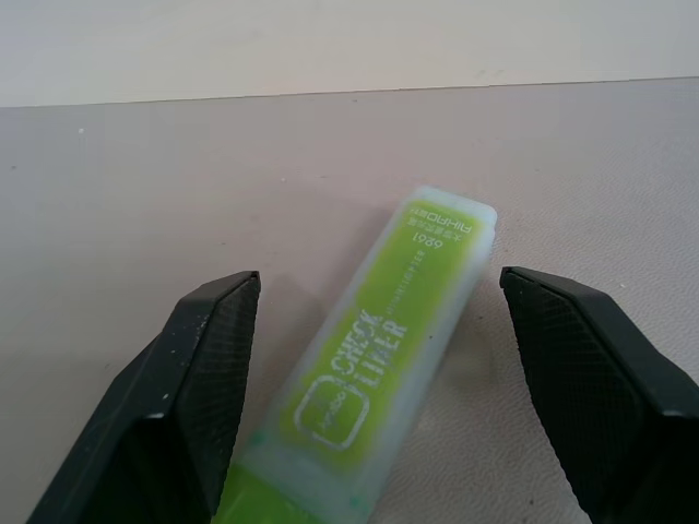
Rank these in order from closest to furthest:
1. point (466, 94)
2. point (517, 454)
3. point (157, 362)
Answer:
point (157, 362) → point (517, 454) → point (466, 94)

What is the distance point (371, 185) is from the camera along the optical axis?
0.14m

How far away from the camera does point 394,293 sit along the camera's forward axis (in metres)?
0.09

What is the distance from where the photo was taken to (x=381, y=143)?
15.2 cm

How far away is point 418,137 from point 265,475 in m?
0.12

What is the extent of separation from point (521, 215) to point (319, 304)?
0.06 metres

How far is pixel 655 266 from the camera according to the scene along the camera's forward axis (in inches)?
4.34

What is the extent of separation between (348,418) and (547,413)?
0.04 m

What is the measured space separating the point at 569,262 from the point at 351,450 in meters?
0.08

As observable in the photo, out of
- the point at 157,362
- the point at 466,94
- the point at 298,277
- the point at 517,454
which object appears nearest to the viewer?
the point at 157,362

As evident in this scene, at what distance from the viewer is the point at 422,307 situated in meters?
0.09

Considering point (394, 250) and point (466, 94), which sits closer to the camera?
point (394, 250)

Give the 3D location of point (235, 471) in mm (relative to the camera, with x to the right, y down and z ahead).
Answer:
(-19, 36, 74)

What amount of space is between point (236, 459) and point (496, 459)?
0.05 metres

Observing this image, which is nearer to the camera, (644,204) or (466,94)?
(644,204)

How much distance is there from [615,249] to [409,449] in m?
0.08

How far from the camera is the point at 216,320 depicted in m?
0.07

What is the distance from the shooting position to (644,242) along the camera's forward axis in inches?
4.52

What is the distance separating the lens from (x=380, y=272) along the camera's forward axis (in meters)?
0.10

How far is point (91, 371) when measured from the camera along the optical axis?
0.326 ft

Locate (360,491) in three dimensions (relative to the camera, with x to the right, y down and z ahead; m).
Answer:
(0.003, 0.038, 0.070)

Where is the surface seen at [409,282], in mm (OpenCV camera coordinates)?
(14, 4, 94)

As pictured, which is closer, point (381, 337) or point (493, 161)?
point (381, 337)
